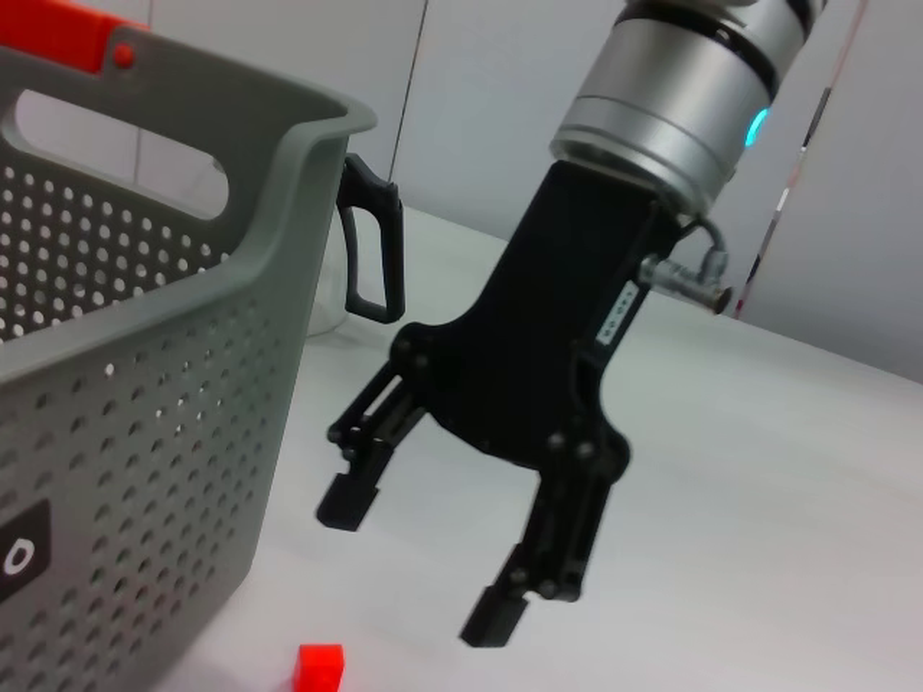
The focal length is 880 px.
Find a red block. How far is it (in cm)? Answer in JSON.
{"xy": [319, 666], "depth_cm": 30.9}
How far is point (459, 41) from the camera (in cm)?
88.9
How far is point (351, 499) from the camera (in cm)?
31.3
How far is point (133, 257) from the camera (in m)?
0.369
